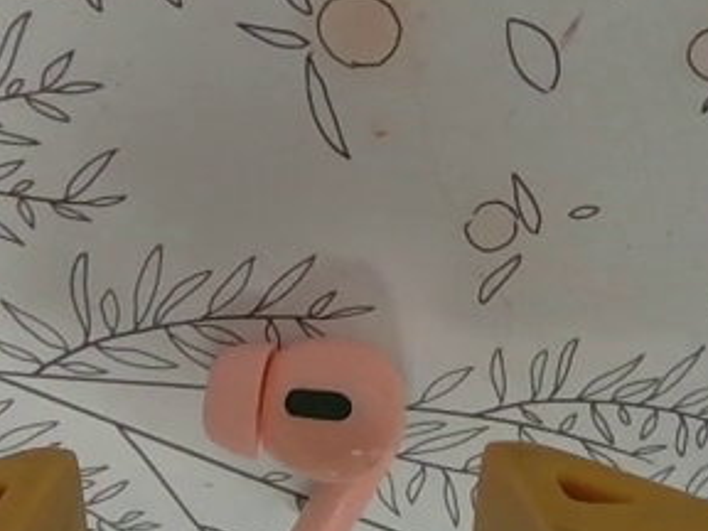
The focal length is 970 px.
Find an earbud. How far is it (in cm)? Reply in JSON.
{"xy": [318, 401], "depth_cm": 10.5}
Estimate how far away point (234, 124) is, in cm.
10.2
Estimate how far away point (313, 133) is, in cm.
10.2
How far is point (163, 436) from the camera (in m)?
0.118
